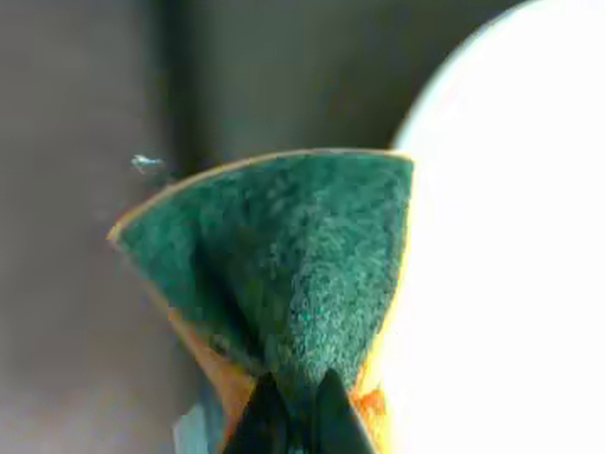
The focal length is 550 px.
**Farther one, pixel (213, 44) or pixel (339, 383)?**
Pixel (213, 44)

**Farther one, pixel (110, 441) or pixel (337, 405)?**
Pixel (110, 441)

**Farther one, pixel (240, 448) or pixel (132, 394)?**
Pixel (132, 394)

